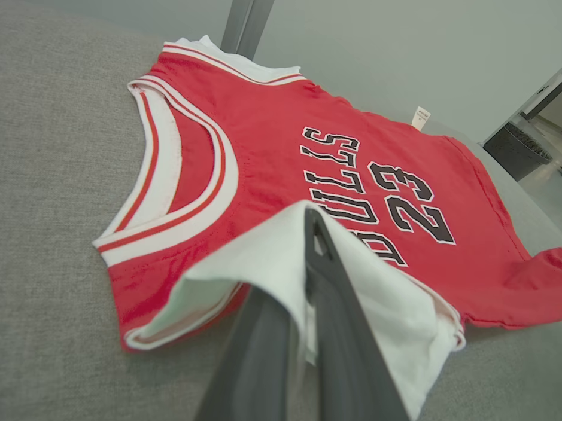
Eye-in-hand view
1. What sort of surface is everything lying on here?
It is a plain grey surface with a slightly textured look.
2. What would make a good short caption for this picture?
Gripper at a red Bulls 23 jersey
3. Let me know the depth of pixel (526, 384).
approximately 0.225 m
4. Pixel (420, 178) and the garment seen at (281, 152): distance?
approximately 0.178 m
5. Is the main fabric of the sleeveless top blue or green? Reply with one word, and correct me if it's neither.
Red
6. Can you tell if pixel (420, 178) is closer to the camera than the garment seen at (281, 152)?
no
